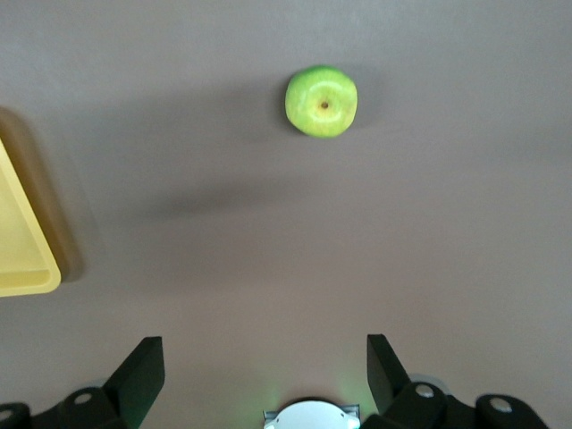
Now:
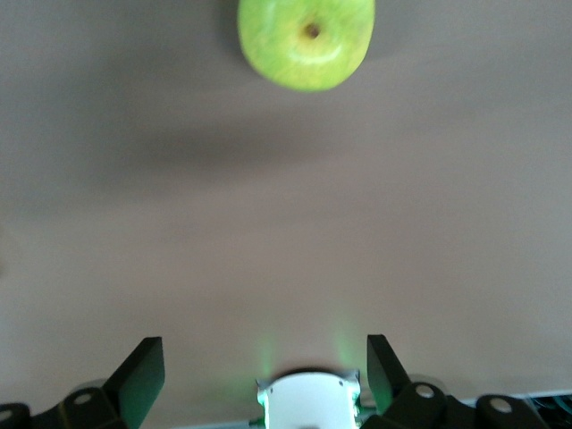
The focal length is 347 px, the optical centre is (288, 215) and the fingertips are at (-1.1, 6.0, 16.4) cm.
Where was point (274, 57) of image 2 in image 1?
[304, 117]
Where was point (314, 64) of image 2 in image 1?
[325, 122]
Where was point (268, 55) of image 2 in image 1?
[301, 116]
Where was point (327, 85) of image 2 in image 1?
[332, 133]
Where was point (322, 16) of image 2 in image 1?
[330, 98]
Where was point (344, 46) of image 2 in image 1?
[341, 113]
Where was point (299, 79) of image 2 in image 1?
[317, 129]
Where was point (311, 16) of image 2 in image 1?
[324, 98]
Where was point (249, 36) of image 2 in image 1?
[292, 106]
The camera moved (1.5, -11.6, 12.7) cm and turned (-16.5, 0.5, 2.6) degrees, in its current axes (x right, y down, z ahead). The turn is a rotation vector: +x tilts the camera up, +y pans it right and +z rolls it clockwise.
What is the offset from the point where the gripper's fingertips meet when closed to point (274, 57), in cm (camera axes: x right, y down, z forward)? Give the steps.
Same point in image 1: (304, 117)
Lens distortion: small
With the camera's turn undone = (304, 117) rotated by (16.5, -0.5, -2.6) degrees = (295, -5)
Disparity in y = -5 − 57 = -62 px
Pixels from centre = -5 − 215 = -220 px
Depth = (focal length × move down − pixels from centre × move ahead) ÷ disparity = (347 × (-11.6) − (-220) × 12.7) ÷ (-62) = (-4025.2 − (-2794)) ÷ (-62) = -1231.2 ÷ (-62) = 19.9 cm
Right of the camera = (x − centre x) × depth ÷ focal length = (274 − 288) × 19.9 ÷ 347 = -0.8 cm
Down from the camera = (y − centre y) × depth ÷ focal length = (57 − 215) × 19.9 ÷ 347 = -9.1 cm
From the fingertips = (right, down, depth) − fingertips = (-0.8, -9.1, 19.9) − (-1.1, 6.0, 16.4) = (0.3, -15.1, 3.5) cm
Between the fingers? no
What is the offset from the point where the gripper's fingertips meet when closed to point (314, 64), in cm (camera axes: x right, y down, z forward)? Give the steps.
Same point in image 1: (325, 122)
Lens distortion: small
With the camera's turn undone = (325, 122) rotated by (16.5, -0.5, -2.6) degrees = (319, 1)
Disparity in y = 1 − 64 = -63 px
Pixels from centre = 1 − 215 = -214 px
Depth = (focal length × move down − pixels from centre × move ahead) ÷ disparity = (347 × (-11.6) − (-214) × 12.7) ÷ (-63) = (-4025.2 − (-2717.8)) ÷ (-63) = -1307.4 ÷ (-63) = 20.8 cm
Right of the camera = (x − centre x) × depth ÷ focal length = (314 − 288) × 20.8 ÷ 347 = 1.6 cm
Down from the camera = (y − centre y) × depth ÷ focal length = (64 − 215) × 20.8 ÷ 347 = -9.1 cm
From the fingertips = (right, down, depth) − fingertips = (1.6, -9.1, 20.8) − (-1.1, 6.0, 16.4) = (2.7, -15.1, 4.4) cm
Between the fingers? no
